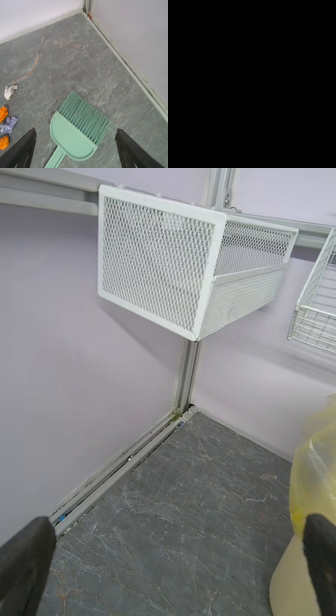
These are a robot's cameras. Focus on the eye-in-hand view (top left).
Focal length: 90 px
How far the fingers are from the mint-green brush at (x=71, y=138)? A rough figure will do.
About 6 in straight-line.
